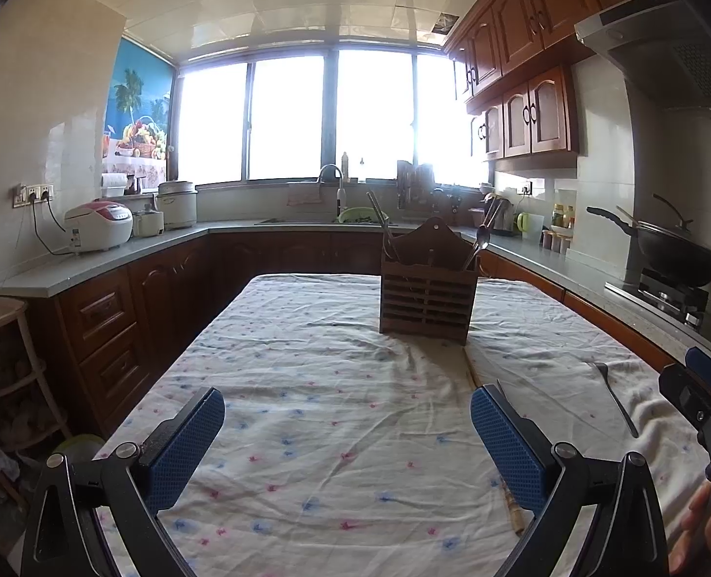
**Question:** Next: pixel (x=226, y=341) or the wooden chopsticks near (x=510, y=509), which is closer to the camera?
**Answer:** The wooden chopsticks near (x=510, y=509).

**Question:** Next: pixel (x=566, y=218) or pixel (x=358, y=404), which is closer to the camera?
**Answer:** Pixel (x=358, y=404).

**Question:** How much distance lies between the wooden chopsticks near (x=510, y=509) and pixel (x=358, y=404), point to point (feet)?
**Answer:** 0.6 feet.

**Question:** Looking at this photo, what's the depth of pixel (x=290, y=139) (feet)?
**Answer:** 7.0 feet.

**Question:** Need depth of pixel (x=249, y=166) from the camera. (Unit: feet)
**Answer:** 7.1 feet.

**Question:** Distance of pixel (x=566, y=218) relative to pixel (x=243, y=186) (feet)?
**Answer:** 7.0 feet.

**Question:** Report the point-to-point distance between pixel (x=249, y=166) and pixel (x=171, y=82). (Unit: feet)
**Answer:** 3.8 feet.

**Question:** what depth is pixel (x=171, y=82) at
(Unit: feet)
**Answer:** 5.7 feet.

